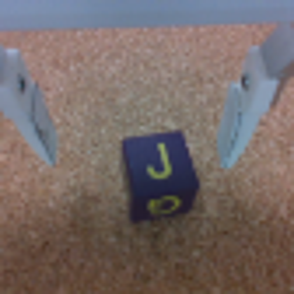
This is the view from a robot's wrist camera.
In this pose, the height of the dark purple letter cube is 1.4 inches.
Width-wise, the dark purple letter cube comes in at 1.3 inches.
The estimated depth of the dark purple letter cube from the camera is 7.3 inches.
